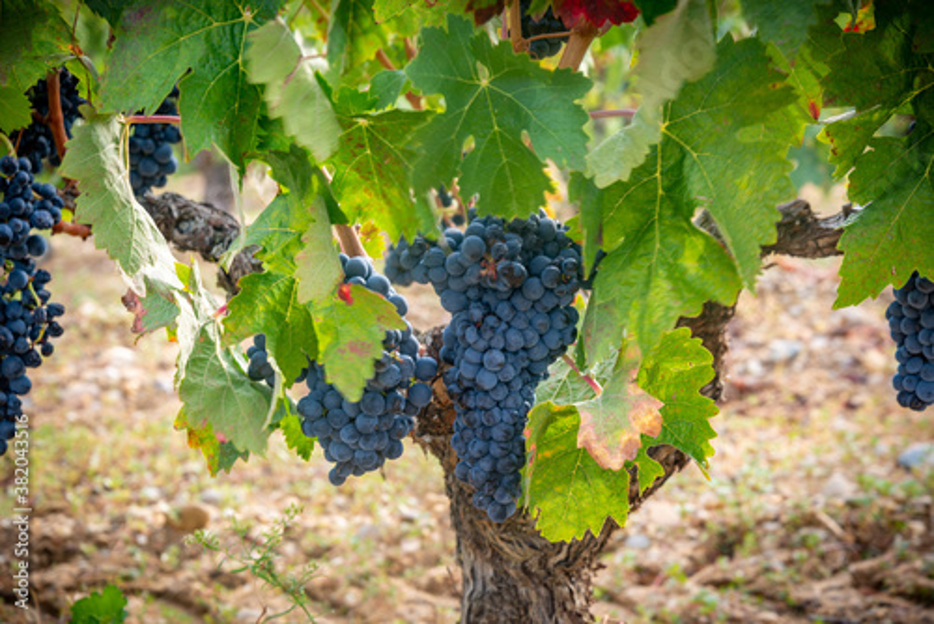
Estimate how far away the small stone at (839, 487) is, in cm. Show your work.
Opposite edges: (827, 479), (850, 497)
Real span ≈ 13.9 cm
Span in pixels = √((850 − 827)² + (497 − 479)²) = 29 px
Focal length ≈ 690 px
Depth = focal length × real span / span in pixels = 690 × 13.9 / 29 = 330.7 cm
